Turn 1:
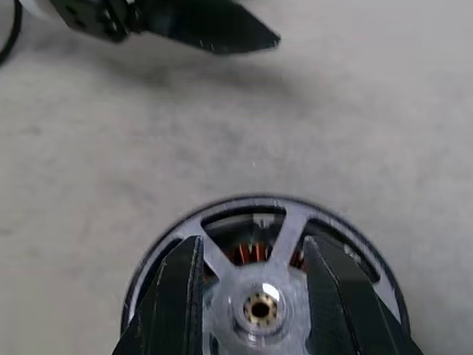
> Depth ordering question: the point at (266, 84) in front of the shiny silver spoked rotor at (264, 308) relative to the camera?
No
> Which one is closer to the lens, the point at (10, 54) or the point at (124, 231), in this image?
The point at (124, 231)
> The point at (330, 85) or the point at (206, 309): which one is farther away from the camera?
The point at (330, 85)
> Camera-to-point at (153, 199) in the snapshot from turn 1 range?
18.5 cm
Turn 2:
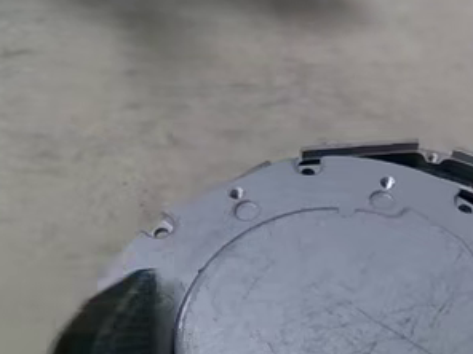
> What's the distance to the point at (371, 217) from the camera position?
11.2 cm
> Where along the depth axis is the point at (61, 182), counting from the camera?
15.9 cm
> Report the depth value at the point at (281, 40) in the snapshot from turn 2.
19.4 cm
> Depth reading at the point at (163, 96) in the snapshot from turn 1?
22.1 cm
